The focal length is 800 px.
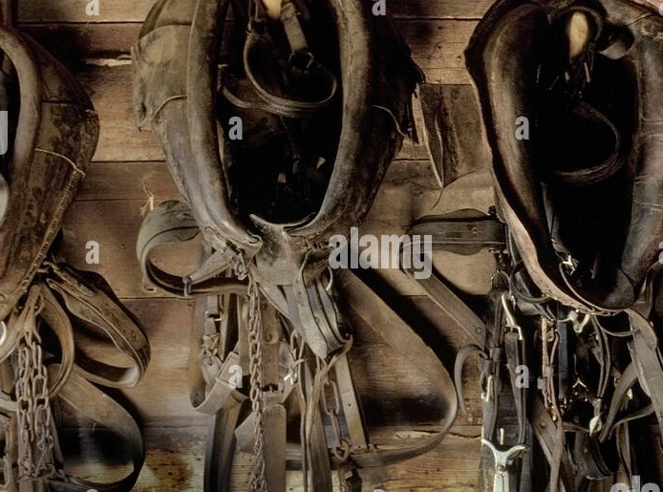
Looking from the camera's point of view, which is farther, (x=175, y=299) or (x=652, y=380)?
(x=175, y=299)

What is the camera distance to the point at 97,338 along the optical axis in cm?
195

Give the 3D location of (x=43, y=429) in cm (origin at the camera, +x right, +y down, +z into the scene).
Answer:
(-64, 41, 182)

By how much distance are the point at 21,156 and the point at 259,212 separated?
0.47 meters

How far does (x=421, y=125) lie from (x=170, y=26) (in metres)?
0.52

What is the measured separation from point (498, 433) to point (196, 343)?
2.33 feet

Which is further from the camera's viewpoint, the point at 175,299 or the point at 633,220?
the point at 175,299

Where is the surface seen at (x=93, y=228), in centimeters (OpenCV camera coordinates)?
(-55, -4, 189)

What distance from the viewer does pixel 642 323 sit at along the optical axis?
159 cm

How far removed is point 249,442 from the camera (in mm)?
1869

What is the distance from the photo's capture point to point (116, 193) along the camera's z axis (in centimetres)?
188

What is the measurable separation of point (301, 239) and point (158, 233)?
361 mm

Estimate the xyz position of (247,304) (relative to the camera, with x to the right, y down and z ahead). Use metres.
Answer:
(-0.18, 0.13, 1.76)

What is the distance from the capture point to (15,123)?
168 cm

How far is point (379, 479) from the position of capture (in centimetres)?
195

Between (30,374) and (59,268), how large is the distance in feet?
0.80

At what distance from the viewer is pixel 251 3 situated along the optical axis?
5.38 ft

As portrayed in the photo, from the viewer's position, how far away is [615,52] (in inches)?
60.5

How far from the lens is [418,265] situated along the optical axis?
1.79 m

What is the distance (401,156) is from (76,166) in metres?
0.69

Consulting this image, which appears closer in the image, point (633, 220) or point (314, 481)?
point (633, 220)
